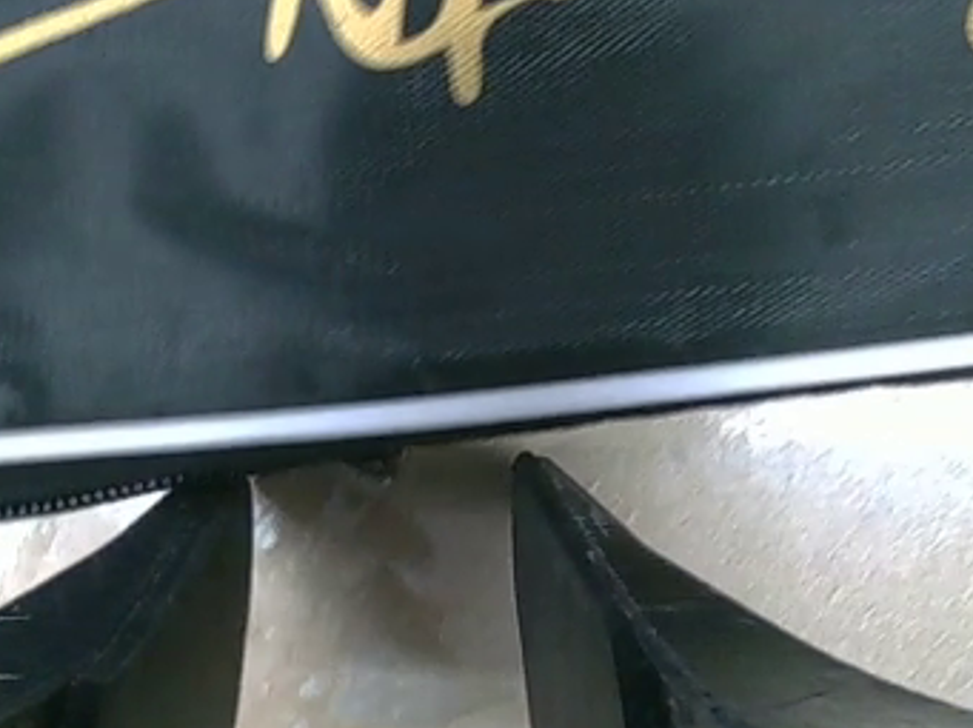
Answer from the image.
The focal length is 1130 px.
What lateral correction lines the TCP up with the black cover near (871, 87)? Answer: 0.046 m right
